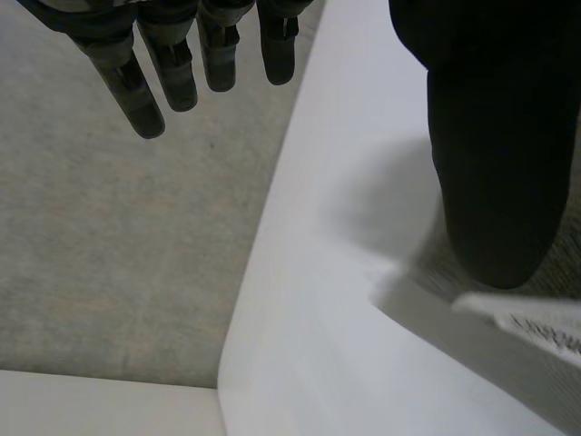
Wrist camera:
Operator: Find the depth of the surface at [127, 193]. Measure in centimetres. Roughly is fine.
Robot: 48 centimetres
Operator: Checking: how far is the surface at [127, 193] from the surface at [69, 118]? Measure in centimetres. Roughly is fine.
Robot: 11 centimetres
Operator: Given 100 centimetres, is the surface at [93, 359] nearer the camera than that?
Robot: Yes
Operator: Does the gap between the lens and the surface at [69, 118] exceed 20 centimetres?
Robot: Yes
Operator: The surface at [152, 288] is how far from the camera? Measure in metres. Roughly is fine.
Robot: 0.52 metres
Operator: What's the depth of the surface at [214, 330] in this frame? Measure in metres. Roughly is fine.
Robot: 0.56 metres
